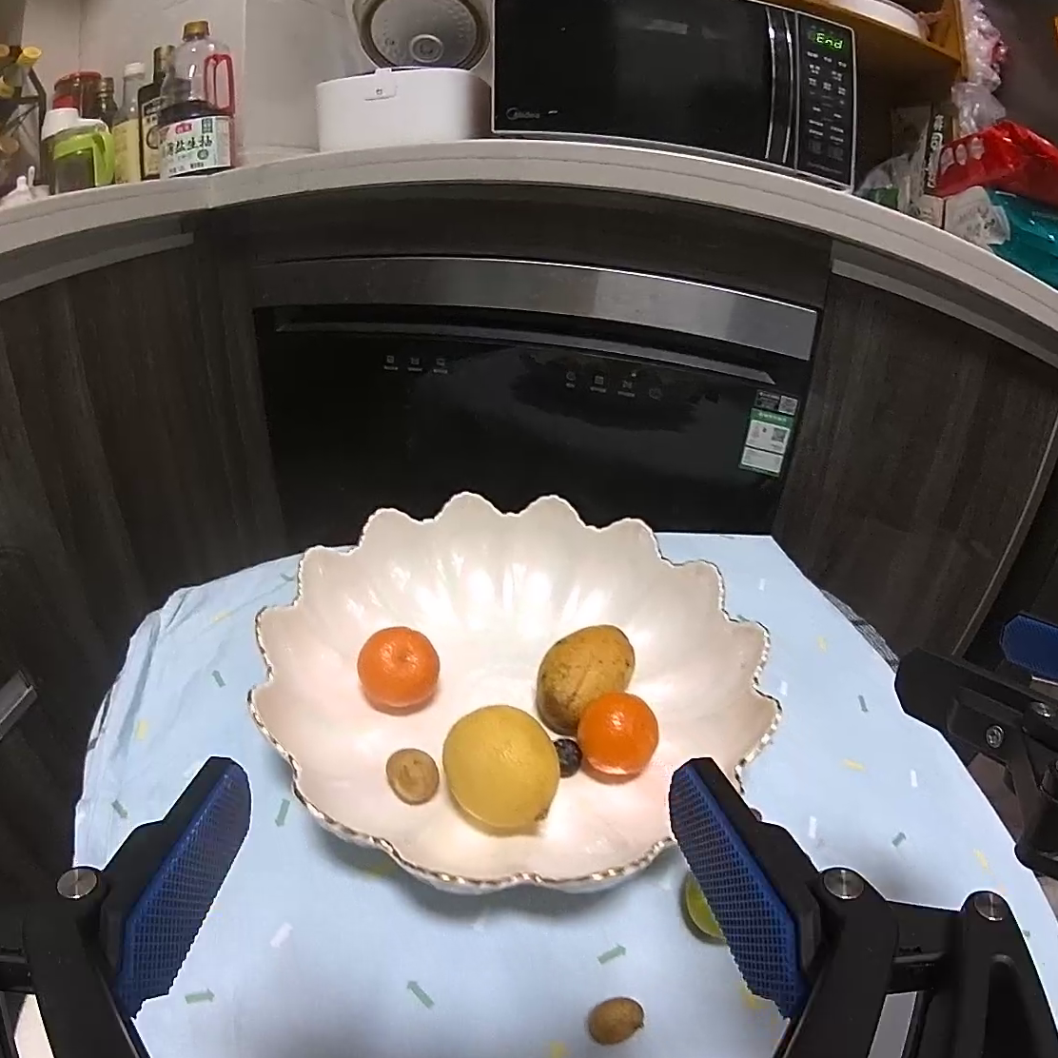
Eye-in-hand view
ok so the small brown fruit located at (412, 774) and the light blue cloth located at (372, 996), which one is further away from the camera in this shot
the small brown fruit

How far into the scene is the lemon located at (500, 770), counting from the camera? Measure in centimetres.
about 25.6 centimetres

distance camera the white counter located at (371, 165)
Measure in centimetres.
about 41.8 centimetres

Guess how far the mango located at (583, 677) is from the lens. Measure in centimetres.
about 32.2 centimetres

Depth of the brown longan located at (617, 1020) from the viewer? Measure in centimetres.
about 19.2 centimetres

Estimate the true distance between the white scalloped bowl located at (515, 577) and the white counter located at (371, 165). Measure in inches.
about 15.7 inches

